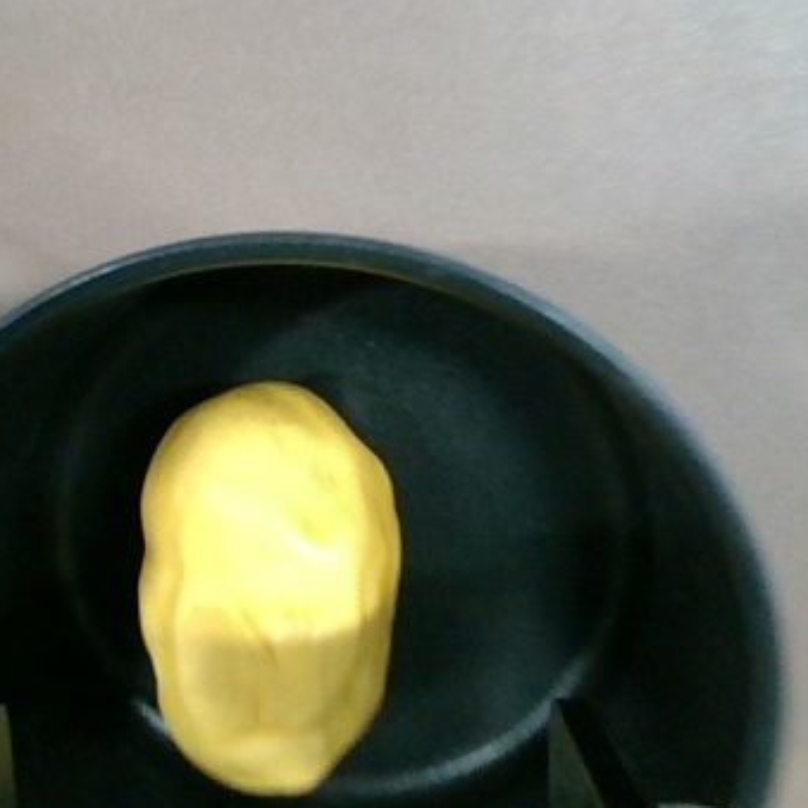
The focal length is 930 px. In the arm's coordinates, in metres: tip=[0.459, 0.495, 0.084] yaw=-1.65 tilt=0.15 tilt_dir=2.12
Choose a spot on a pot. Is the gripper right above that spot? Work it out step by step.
Pot: at (582, 563)
Spot straight below the gripper: (299, 662)
Offset right in the picture ≈ 0.063 m
Offset up in the picture ≈ -0.001 m
Picture right, in the arm's axes = (cos(yaw), sin(yaw)) = (cos(-1.65), sin(-1.65)) = (-0.079, -0.997)
Picture up, in the arm's axes = (-sin(yaw), cos(yaw)) = (0.997, -0.079)
Move = offset right × picture right + offset up × picture up = 0.063 × (-0.079, -0.997) + (-0.001) × (0.997, -0.079) = (-0.006, -0.063) m
Target = tip + move = (0.459, 0.495) + (-0.006, -0.063) = (0.453, 0.432) m
Length of the move = √((-0.006)² + (-0.063)²) = 0.063 m
Lined up (within 0.02 m)? 0.063 ≥ 0.02, so no
